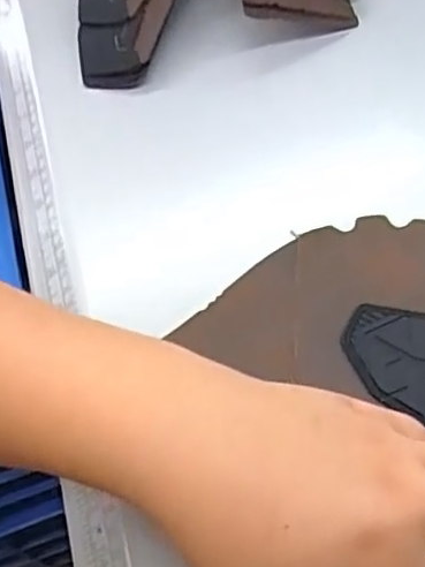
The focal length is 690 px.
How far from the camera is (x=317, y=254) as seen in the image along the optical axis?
35.0 centimetres

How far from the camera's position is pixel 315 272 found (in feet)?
1.12

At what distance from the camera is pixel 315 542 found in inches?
8.51

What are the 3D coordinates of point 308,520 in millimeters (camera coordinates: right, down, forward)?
(31, 76, 217)

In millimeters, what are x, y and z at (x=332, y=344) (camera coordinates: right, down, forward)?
(57, 28, 318)

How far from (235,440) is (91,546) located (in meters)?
0.12

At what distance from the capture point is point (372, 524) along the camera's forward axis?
8.64 inches

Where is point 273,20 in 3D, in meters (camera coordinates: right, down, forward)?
(0.039, -0.163, 0.430)

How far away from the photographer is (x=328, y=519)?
0.715 ft

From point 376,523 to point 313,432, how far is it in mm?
36

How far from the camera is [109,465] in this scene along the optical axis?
0.23 meters

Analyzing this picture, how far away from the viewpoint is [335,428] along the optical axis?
0.24 metres

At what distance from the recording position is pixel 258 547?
21.7 centimetres

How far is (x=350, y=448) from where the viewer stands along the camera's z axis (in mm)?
236
